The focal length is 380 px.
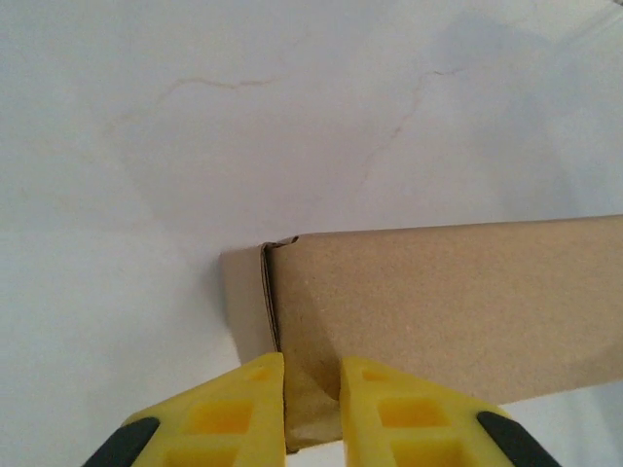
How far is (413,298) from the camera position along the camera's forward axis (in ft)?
0.36

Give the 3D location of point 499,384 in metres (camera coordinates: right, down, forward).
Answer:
(0.058, 0.047, 0.118)

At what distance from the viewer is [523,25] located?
488mm

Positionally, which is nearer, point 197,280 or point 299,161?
point 197,280

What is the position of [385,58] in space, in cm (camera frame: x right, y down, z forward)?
(7.1, -16.7, 36.6)

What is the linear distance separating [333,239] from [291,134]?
21.2 centimetres

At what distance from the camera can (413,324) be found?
10.9 centimetres

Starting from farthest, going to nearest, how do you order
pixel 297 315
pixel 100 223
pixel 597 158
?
pixel 597 158
pixel 100 223
pixel 297 315

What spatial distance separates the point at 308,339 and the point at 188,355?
0.511 ft

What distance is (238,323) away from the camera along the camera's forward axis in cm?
23.9

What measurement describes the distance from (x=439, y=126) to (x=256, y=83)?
183 mm

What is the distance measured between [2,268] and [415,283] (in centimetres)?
21.6

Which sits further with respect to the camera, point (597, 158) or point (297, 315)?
point (597, 158)

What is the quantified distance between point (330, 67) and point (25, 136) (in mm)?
233

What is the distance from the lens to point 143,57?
266mm

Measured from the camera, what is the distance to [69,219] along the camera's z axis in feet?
0.73

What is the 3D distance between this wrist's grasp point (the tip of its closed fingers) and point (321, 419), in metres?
0.01

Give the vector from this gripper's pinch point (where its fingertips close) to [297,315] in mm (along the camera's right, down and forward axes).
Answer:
(-5, -14, 5)

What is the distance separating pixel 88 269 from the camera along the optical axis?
0.717 feet

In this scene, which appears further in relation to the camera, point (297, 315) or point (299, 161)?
point (299, 161)

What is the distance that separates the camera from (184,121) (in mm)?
266

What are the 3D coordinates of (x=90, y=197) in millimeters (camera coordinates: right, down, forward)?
(-134, -21, 229)

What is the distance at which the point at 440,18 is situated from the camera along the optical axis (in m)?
0.42

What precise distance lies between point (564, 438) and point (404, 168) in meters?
0.27

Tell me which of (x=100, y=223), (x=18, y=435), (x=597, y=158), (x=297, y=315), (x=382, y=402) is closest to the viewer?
(x=382, y=402)

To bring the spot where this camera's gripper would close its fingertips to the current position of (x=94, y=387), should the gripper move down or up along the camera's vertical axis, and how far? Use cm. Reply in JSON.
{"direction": "down", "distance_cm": 4.9}

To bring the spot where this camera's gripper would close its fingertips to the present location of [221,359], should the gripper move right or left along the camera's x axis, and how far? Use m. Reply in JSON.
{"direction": "left", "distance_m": 0.057}
